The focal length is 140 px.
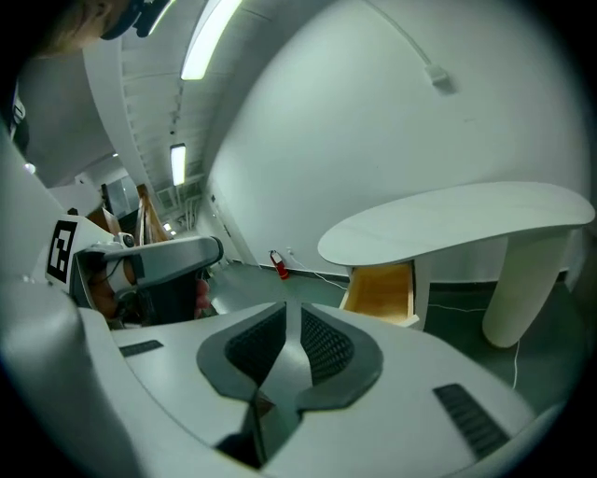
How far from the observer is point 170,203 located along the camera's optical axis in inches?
117.14

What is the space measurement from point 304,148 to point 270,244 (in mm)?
1393

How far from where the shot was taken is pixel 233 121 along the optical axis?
1.279 metres

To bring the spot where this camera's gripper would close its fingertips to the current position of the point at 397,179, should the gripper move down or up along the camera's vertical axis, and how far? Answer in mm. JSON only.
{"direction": "up", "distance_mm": 372}

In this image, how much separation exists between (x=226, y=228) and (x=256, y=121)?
102.47 inches

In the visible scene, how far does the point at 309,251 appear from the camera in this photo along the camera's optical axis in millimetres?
1526

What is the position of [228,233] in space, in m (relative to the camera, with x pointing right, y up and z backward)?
(-1.724, 0.052, -3.248)

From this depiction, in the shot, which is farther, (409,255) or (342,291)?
(342,291)

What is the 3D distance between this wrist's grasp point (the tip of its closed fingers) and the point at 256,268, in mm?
3148

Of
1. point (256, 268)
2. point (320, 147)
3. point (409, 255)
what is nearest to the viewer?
point (409, 255)

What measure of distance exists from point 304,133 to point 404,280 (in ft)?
3.530

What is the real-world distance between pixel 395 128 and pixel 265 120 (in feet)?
3.433

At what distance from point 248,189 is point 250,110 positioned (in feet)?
3.039

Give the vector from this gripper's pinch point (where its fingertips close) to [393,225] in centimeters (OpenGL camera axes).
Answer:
(36.3, 9.3, -36.3)

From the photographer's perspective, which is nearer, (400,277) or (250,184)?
(400,277)

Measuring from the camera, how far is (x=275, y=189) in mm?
1387

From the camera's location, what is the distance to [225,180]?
6.715 ft

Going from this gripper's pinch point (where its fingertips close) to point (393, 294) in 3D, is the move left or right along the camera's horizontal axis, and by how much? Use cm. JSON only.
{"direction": "right", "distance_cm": 40.8}

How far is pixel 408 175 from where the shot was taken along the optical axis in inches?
24.39

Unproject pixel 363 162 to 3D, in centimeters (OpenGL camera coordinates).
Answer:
(39.3, 44.2, -75.3)

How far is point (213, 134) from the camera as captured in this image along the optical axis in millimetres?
1670

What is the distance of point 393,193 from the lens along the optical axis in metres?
0.723

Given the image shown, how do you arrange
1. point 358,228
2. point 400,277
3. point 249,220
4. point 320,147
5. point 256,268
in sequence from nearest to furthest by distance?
1. point 400,277
2. point 358,228
3. point 320,147
4. point 249,220
5. point 256,268

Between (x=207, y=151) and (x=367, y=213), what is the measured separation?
8.957ft

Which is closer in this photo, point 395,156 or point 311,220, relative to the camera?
point 395,156

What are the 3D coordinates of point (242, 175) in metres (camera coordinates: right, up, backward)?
(-0.707, 0.780, -1.654)

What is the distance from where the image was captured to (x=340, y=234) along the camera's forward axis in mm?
616
